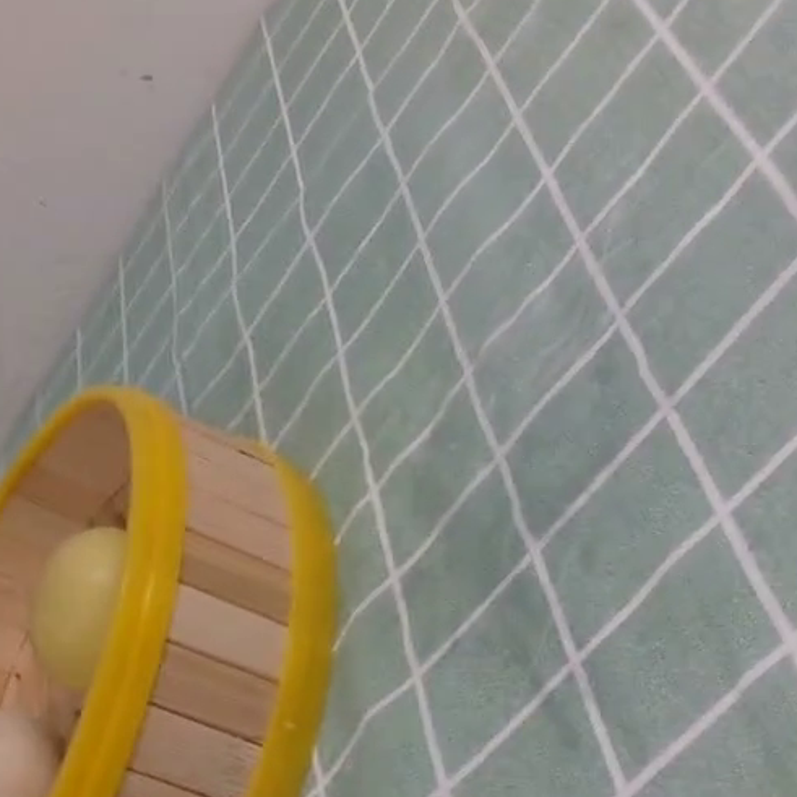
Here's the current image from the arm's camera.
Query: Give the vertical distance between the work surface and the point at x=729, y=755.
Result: 0.000 m.
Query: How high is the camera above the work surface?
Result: 0.200 m.
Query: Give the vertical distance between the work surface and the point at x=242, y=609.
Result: 0.032 m.
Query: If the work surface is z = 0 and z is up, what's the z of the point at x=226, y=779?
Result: 0.023 m.
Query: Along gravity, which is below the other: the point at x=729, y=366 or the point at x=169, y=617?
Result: The point at x=729, y=366.
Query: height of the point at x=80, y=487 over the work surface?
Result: 0.043 m.
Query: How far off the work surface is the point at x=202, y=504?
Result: 0.049 m.
